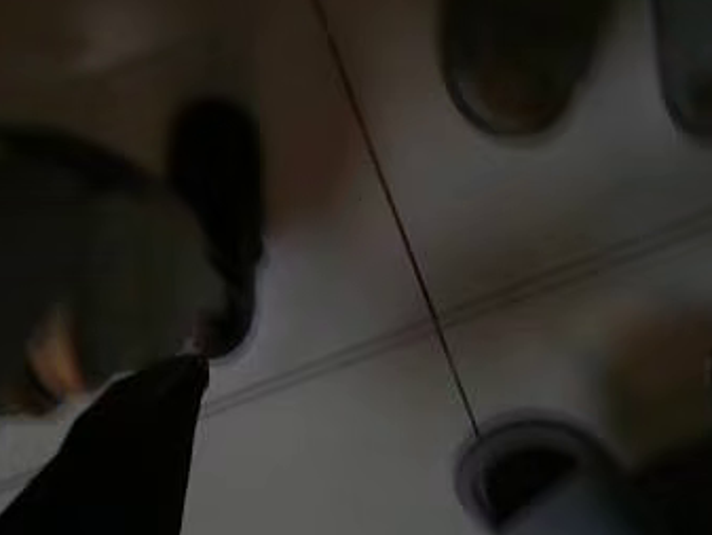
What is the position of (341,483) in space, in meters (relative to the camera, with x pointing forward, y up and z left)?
(0.635, -0.159, 0.011)

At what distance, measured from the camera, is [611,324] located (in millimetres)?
609

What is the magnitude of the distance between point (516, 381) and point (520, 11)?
25.7cm

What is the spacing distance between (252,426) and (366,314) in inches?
4.62

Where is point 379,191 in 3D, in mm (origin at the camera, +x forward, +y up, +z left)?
(596, 53, -16)

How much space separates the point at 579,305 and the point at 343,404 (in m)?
0.18

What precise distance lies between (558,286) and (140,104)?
1.040ft

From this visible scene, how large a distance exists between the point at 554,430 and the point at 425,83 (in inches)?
10.46

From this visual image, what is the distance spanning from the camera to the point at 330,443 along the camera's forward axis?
0.63 metres

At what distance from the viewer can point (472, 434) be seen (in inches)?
24.58

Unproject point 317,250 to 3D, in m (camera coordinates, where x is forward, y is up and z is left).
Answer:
(0.603, 0.012, 0.026)

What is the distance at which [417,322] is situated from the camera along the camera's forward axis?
2.005 ft

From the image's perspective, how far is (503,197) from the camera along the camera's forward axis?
1.949ft

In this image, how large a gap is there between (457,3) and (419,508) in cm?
36.2

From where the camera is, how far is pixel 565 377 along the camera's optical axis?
24.23 inches

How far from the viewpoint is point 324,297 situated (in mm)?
609

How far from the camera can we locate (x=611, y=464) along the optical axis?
623 mm

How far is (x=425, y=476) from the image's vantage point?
2.078 ft
